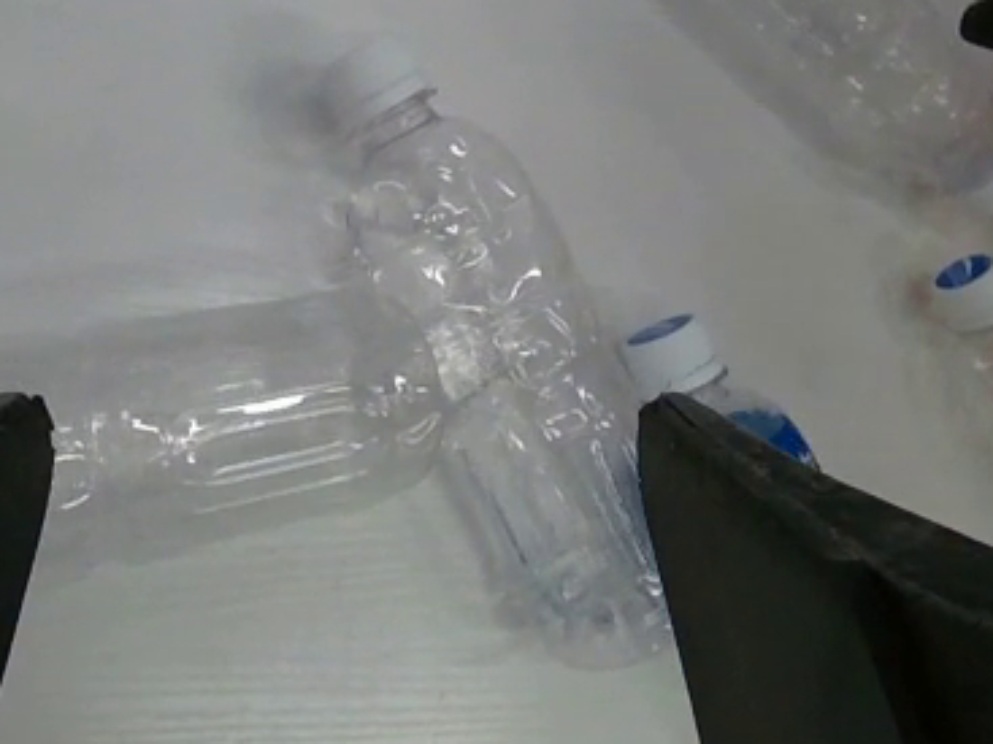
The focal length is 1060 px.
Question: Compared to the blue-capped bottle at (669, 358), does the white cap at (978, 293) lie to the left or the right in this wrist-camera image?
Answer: Right

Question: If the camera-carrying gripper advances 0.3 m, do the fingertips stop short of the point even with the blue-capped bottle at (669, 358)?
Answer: No

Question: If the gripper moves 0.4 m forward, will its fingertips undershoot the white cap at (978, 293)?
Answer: No

